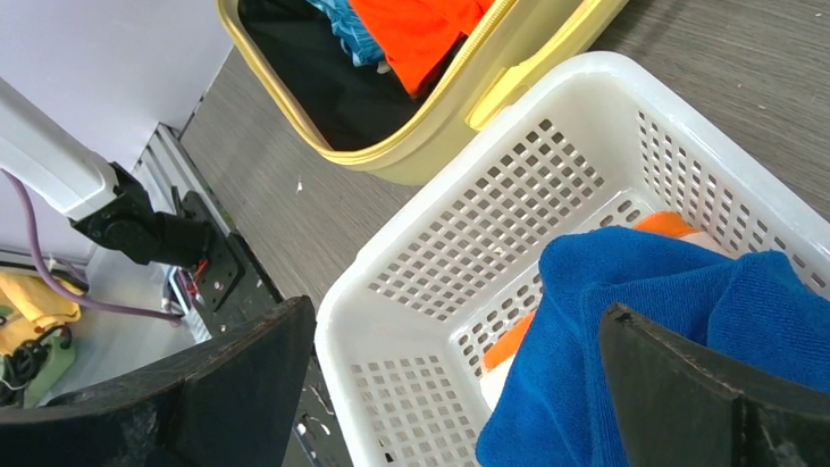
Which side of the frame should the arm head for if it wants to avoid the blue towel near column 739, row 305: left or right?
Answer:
left
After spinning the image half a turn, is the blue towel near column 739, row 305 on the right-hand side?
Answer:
no
